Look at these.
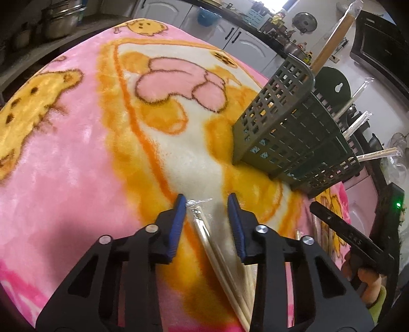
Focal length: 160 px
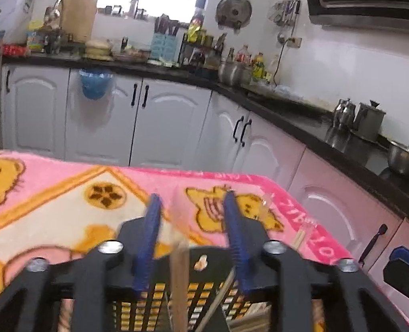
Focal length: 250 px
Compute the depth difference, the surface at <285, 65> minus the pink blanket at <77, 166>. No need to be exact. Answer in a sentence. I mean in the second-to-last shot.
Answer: The surface at <285, 65> sits deeper in the scene than the pink blanket at <77, 166>, by 0.04 m.
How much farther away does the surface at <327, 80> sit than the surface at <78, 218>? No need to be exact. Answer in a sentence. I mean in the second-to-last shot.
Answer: The depth gap between the surface at <78, 218> and the farther surface at <327, 80> is 0.06 m.
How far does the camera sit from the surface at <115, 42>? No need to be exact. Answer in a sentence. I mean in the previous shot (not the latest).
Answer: The distance from the camera to the surface at <115, 42> comes out to 0.19 m.
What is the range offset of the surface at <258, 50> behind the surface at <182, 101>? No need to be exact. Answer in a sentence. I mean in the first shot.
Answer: Relative to the camera, the surface at <258, 50> is deeper than the surface at <182, 101> by 0.84 m.
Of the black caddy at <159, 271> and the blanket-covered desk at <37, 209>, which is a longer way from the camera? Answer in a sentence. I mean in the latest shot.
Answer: Of the black caddy at <159, 271> and the blanket-covered desk at <37, 209>, the one with the larger depth is the blanket-covered desk.
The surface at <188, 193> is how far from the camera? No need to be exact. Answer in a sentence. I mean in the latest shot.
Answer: Looking through the camera, the surface at <188, 193> is about 0.56 m away.
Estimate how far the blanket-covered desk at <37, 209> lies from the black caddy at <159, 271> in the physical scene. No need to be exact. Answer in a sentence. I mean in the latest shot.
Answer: The actual distance between the black caddy at <159, 271> and the blanket-covered desk at <37, 209> is close to 0.31 m.
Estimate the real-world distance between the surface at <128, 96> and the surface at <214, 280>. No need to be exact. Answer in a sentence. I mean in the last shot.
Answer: The estimated distance from the surface at <214, 280> to the surface at <128, 96> is 1.23 m.
